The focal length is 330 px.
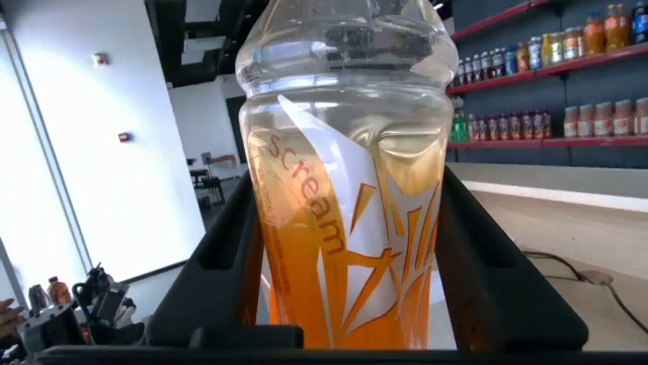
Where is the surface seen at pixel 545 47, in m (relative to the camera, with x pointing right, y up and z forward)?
(1.199, 0.731, 1.771)

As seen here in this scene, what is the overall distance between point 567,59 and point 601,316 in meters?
1.733

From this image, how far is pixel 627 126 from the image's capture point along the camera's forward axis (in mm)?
1562

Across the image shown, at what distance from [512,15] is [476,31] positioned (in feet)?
1.030

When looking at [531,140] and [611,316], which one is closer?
[611,316]

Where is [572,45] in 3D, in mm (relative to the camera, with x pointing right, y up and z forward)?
(1269, 700, 1670)

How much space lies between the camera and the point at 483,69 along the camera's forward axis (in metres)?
2.074

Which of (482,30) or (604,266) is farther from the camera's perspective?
(482,30)

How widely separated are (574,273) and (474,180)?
0.731 ft

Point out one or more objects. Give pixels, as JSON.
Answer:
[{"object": "bottle", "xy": [344, 203]}]

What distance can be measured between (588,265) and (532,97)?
5.932 feet

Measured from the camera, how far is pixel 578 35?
1.660m

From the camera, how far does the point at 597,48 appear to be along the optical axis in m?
1.609

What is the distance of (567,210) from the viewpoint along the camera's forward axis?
56.1 cm

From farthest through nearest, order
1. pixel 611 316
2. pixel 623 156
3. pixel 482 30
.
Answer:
pixel 482 30
pixel 623 156
pixel 611 316

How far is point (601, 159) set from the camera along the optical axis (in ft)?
5.844

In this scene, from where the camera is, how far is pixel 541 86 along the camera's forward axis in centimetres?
195.4

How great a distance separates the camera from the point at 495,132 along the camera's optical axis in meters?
2.096
